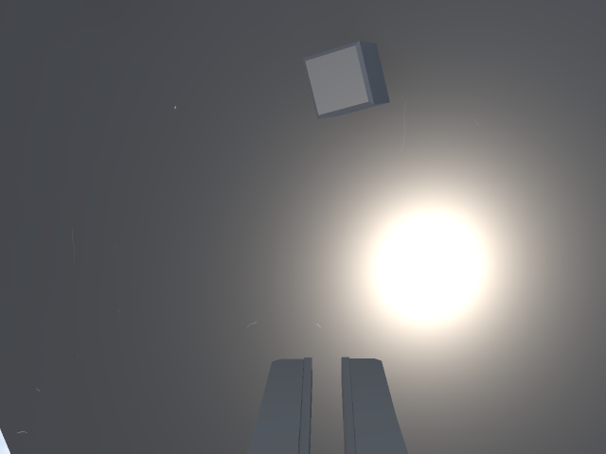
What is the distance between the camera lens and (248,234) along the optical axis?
253 millimetres

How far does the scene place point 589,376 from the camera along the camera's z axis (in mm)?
209

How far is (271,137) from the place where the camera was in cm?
23.9

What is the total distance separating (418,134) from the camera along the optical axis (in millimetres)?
216

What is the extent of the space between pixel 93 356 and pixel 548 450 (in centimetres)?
20.8

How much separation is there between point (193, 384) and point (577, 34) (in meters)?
0.210

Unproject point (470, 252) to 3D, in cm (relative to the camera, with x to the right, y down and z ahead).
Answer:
(5.9, 0.9, 21.7)

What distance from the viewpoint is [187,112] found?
0.252m

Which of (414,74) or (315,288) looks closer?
(414,74)

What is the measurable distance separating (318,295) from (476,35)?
11.3 centimetres

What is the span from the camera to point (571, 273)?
0.671 feet

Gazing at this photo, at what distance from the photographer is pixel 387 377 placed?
0.793 ft

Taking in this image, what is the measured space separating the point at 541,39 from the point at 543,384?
0.389 feet

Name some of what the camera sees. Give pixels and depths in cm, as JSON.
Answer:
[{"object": "cube", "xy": [346, 79], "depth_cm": 20.1}]

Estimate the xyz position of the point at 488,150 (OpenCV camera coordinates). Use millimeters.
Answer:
(63, -26, 207)

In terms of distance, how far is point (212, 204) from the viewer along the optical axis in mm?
257
